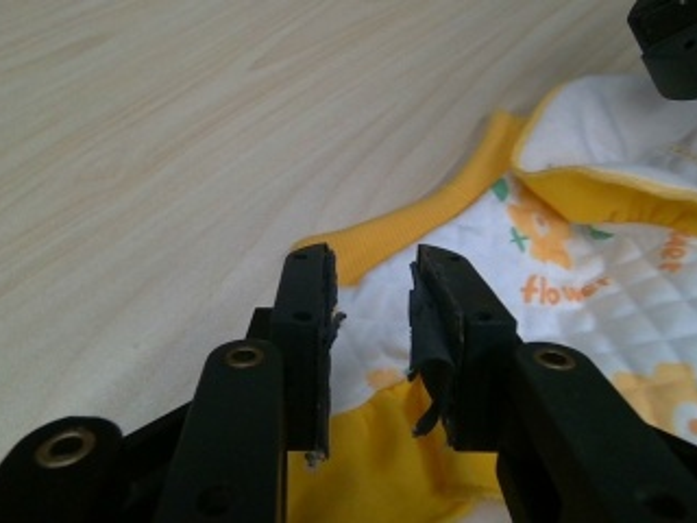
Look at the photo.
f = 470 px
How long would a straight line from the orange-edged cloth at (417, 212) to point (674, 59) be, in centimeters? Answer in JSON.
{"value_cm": 8.7}
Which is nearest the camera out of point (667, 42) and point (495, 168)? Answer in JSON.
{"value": "point (667, 42)"}
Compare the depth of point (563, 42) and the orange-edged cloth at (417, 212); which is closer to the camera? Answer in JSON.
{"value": "orange-edged cloth at (417, 212)"}
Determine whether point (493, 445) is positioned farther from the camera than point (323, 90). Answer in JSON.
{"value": false}
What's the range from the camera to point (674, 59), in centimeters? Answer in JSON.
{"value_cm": 14.2}
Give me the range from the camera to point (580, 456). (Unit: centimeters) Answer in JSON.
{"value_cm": 5.3}
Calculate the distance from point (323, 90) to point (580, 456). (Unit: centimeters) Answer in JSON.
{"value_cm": 18.1}
